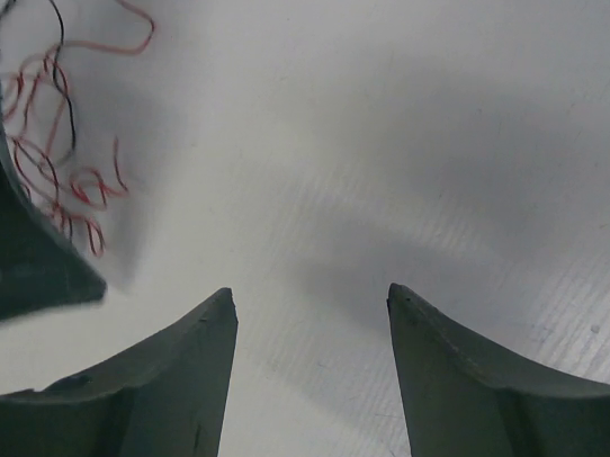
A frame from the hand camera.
Roughly how far is the surface at (252, 320) from the surface at (499, 29) in the actual scene? No need to be exact. About 17 cm.
Is the surface at (531, 314) nearer the camera than the surface at (59, 26), or is it the reverse? Closer: the surface at (531, 314)
Find the distance between the surface at (499, 29) and the camera. No need to be exact. Its depth is about 17 cm.
For my depth test, please say which of the surface at (475, 111) and the surface at (256, 348) is the farther object. Probably the surface at (256, 348).
